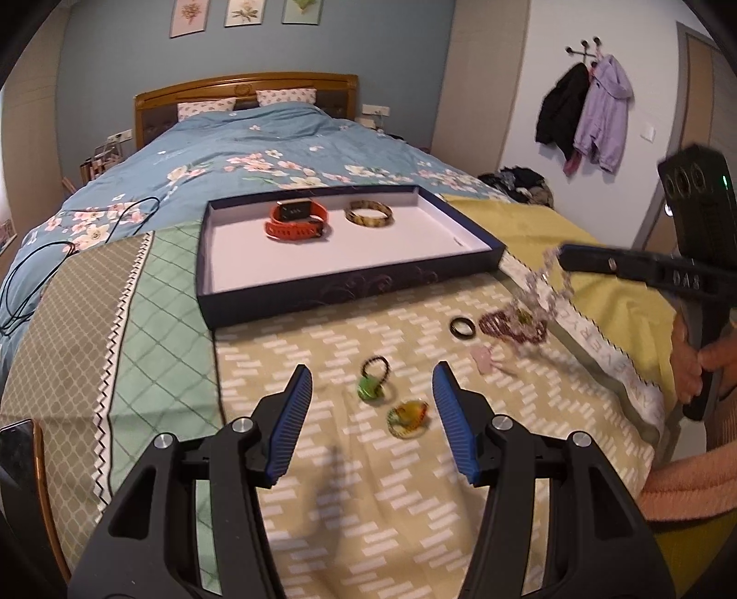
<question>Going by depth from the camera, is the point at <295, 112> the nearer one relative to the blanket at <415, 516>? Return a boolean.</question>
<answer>False</answer>
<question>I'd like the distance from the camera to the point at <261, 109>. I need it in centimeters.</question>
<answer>About 150.8 centimeters</answer>
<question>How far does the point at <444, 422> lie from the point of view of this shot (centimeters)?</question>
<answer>About 9.8 centimeters</answer>
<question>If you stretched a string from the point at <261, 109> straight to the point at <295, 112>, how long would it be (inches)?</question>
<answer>About 9.6 inches</answer>
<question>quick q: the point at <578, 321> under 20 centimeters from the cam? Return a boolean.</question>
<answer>False</answer>
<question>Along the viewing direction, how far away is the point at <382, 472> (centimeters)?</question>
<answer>About 12.7 centimeters</answer>
